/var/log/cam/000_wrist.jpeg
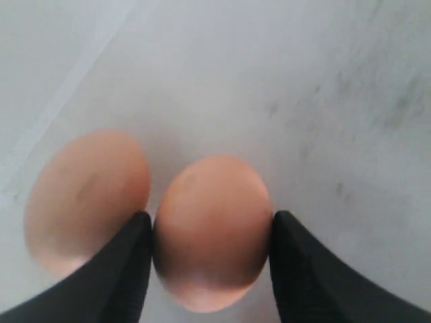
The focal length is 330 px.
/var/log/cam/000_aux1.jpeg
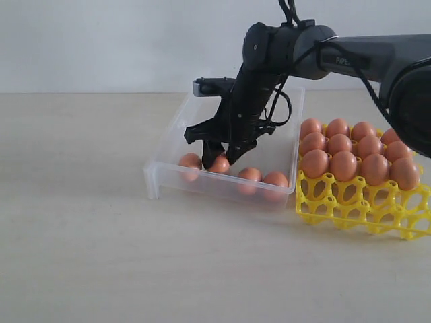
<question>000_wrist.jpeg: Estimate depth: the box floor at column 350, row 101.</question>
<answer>12.2 centimetres</answer>
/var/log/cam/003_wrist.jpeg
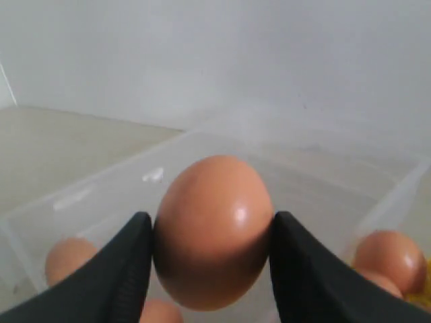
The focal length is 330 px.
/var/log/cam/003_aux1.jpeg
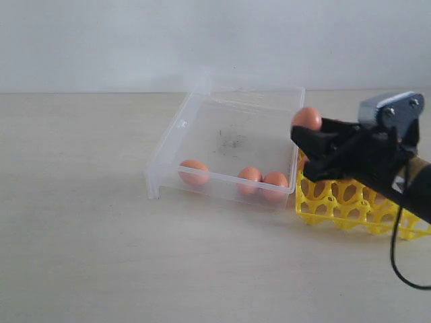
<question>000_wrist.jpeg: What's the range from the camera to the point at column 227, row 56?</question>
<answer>13.2 centimetres</answer>
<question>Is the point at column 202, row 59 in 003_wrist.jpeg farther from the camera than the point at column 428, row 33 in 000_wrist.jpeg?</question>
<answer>yes</answer>
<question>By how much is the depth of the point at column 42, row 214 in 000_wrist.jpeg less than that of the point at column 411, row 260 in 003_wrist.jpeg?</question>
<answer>8.8 centimetres</answer>
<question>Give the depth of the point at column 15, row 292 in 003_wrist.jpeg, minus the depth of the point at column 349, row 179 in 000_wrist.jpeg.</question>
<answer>17.1 centimetres</answer>
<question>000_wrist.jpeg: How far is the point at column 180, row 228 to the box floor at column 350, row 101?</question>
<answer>7.6 centimetres</answer>
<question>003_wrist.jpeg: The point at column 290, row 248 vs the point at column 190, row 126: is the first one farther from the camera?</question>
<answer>no</answer>
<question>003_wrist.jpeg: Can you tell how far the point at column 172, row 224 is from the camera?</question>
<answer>10.8 centimetres</answer>
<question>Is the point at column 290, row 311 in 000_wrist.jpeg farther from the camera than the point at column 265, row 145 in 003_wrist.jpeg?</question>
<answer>no</answer>
